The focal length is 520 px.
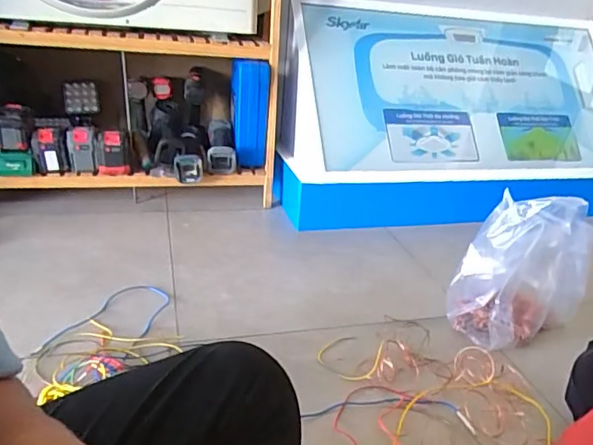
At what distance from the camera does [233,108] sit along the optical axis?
5.066 feet

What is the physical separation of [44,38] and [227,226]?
626 mm

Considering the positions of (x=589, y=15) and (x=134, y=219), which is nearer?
(x=134, y=219)

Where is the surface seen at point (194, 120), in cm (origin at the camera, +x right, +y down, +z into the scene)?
(-31.9, -32.1, 165.9)

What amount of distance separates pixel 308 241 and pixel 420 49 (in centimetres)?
73.5

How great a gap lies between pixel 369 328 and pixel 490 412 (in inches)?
11.46

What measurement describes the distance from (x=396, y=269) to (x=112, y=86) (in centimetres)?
99.8

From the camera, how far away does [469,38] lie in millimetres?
1668

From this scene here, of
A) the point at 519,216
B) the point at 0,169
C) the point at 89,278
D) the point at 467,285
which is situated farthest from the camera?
the point at 0,169

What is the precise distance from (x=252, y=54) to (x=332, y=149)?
0.368 meters

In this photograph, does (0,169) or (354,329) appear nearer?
(354,329)

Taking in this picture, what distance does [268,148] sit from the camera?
1.480m

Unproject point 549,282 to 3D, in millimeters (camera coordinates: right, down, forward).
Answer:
(491, 116, 988)

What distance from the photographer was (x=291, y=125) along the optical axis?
163.1 cm

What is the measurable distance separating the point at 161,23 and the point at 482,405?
1.136 metres

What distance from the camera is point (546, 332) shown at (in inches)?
42.27

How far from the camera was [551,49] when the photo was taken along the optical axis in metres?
1.996

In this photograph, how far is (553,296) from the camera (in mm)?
1009

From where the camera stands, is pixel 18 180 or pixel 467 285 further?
pixel 18 180

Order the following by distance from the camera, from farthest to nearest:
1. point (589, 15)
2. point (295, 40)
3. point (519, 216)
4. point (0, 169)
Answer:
point (589, 15) > point (295, 40) > point (0, 169) > point (519, 216)

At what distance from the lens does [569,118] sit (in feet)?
5.589

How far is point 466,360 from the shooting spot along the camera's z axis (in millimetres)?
936

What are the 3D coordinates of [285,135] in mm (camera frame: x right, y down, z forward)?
(-32, -275, 1652)
